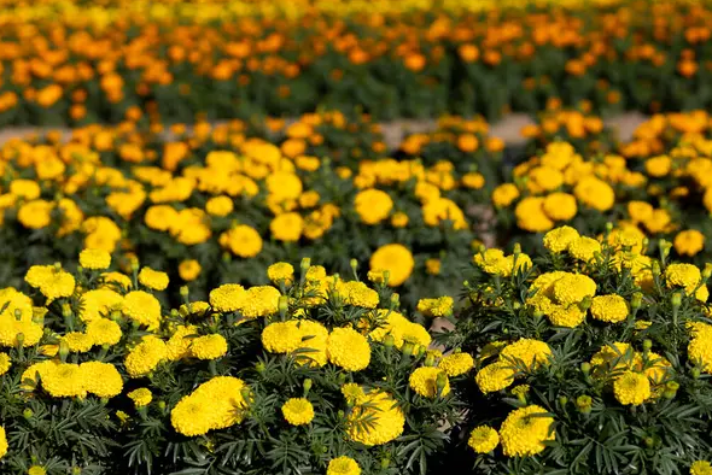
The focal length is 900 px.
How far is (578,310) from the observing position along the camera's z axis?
2764 millimetres

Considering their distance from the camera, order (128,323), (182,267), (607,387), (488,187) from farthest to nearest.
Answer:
1. (488,187)
2. (182,267)
3. (128,323)
4. (607,387)

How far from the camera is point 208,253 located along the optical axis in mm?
4712

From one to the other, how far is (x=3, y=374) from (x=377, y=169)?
9.02ft

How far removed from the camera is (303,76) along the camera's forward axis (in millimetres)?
9487

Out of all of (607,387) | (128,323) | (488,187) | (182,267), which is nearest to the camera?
(607,387)

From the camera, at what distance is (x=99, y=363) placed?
2.82m

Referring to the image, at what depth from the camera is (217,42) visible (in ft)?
31.6

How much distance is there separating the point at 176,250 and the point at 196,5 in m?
8.08

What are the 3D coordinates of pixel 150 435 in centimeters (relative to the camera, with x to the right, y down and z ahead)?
(-62, 59, 269)

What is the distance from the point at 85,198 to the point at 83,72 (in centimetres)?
456

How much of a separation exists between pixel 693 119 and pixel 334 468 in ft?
14.1

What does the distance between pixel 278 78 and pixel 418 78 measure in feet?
4.84

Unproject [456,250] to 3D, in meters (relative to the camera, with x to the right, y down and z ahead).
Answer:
(0.54, 0.07, 4.80)

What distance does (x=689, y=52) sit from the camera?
29.9ft

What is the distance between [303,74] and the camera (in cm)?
952

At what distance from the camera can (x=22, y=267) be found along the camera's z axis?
487 centimetres

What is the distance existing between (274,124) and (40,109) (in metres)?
4.11

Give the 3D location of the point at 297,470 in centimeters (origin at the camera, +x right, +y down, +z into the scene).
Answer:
(-16, 66, 252)

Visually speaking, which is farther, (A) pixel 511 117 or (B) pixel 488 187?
(A) pixel 511 117

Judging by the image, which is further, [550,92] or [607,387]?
[550,92]

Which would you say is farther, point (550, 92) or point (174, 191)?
point (550, 92)

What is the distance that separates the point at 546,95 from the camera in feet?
31.8
